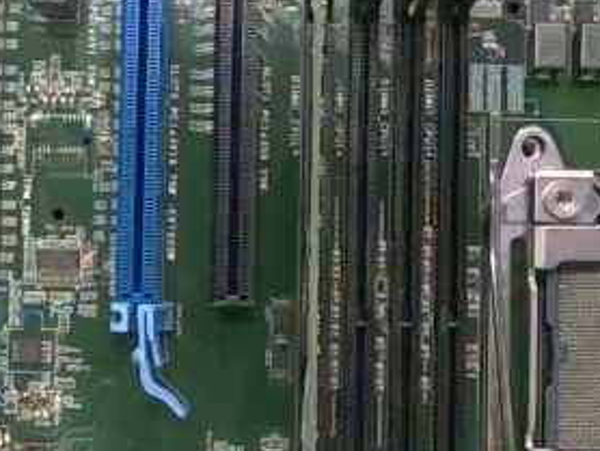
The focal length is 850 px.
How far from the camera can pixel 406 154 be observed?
0.632 feet

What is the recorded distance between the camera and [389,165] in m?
0.193

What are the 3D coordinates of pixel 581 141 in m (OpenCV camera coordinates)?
(0.064, -0.019, 0.195)

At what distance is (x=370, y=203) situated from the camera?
0.628ft

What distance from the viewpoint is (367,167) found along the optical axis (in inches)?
7.57

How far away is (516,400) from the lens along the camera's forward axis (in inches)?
7.40

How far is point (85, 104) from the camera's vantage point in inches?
7.64

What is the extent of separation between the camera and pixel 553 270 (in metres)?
0.189

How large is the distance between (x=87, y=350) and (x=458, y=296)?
84 mm

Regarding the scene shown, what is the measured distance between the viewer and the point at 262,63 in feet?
0.642

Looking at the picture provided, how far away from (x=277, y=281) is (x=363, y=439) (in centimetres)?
4.0

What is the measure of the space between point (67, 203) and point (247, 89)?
0.048 meters

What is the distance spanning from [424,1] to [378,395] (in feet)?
0.288

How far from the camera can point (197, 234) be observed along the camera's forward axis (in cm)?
19.2

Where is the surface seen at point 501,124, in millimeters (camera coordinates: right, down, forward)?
(46, -23, 195)

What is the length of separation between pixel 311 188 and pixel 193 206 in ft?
0.089

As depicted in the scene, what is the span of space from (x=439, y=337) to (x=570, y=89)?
6.4 cm

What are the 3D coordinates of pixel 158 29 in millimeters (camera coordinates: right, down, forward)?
(-31, -43, 188)
